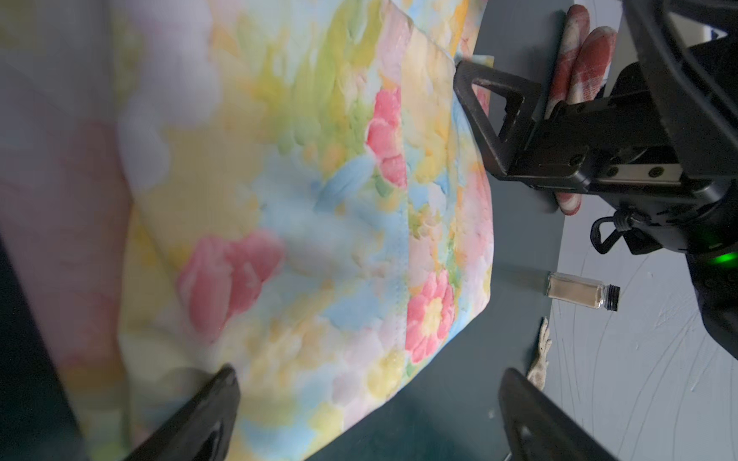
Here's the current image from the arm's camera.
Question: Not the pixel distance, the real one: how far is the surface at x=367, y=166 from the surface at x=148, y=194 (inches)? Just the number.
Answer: 2.8

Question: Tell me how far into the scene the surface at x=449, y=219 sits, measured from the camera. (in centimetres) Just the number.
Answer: 15.8

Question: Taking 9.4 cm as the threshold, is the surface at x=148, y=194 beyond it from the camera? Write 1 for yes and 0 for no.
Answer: 0

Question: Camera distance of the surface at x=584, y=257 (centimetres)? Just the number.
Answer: 60.3

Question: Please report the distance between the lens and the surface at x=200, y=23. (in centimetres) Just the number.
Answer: 7.2

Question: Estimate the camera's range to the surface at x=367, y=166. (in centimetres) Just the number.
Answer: 11.3

